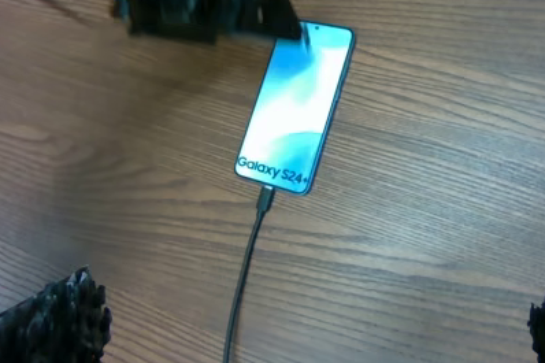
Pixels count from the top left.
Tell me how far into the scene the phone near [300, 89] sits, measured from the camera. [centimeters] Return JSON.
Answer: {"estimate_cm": 41.1}
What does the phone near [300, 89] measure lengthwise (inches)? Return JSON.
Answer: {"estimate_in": 6.2}
